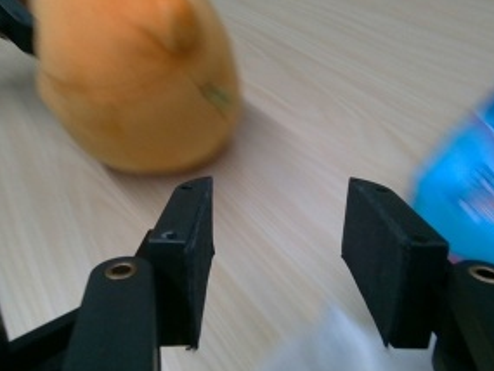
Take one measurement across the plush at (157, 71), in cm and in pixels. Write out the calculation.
Physical size ≈ 10.7 cm
Endpoints: (37, 71), (234, 71)
Size in pixels = 234 − 37 = 197 px
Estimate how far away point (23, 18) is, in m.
0.203
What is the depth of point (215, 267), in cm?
20.1
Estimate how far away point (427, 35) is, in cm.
34.8
